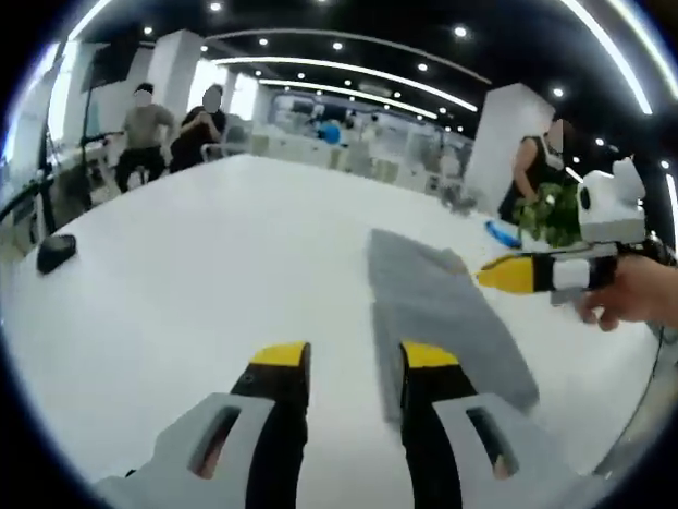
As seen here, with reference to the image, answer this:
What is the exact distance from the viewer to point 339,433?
135mm

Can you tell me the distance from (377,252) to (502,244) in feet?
1.874

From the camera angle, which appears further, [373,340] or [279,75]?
[279,75]

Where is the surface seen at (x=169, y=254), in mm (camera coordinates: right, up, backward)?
(-238, -2, -260)

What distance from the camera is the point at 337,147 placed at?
7.935 feet

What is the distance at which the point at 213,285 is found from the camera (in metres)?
0.240

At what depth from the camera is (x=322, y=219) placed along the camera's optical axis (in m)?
0.480

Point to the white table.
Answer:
(187, 275)

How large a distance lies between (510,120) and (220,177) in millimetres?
3787

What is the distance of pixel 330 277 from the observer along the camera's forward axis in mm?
309

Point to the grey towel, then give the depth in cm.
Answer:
(443,313), 28.4 cm

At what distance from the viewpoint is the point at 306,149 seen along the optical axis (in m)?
2.374

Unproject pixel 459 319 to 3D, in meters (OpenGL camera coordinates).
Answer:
(0.164, -0.091, -0.276)

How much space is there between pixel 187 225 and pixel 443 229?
64.3 cm

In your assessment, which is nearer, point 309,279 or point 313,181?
point 309,279

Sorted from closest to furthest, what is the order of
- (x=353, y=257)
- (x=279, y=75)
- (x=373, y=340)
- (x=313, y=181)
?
(x=373, y=340), (x=353, y=257), (x=313, y=181), (x=279, y=75)

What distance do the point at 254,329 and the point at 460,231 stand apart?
26.49 inches

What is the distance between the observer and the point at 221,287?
0.790 ft

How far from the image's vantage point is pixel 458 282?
36.7 centimetres
